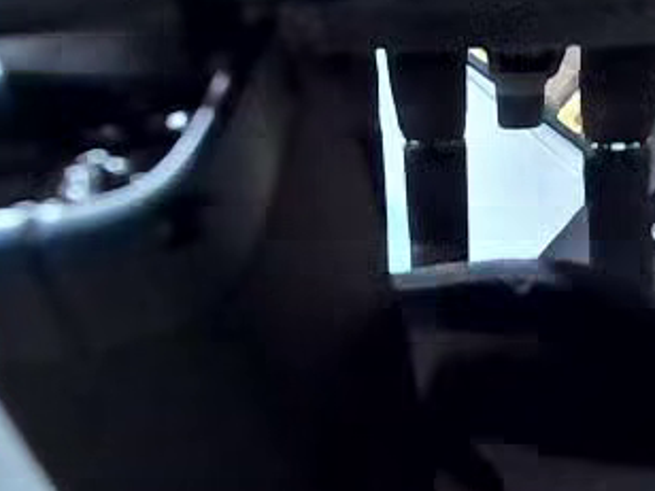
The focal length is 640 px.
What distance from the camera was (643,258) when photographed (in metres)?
0.13

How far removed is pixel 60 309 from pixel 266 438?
0.02m

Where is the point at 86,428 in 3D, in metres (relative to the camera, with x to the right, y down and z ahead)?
(-0.020, 0.015, 0.060)

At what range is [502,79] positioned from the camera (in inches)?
5.45

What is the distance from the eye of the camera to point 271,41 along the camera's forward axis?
54mm

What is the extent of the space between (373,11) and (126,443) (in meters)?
0.04

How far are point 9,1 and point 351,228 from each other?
0.116 feet

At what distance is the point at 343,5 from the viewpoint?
0.05 metres

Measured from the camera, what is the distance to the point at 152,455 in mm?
61

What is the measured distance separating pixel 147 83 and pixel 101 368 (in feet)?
0.08

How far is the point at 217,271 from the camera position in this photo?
53 millimetres

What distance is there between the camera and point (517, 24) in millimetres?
58

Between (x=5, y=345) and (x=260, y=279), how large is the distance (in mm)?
20

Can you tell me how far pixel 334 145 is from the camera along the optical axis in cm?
6.1

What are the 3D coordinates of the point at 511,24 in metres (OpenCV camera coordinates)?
(0.017, -0.021, 0.058)

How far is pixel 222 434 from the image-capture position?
0.06m

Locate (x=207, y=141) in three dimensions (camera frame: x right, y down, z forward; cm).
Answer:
(-0.9, -0.8, 4.9)

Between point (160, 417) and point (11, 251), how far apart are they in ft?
0.06
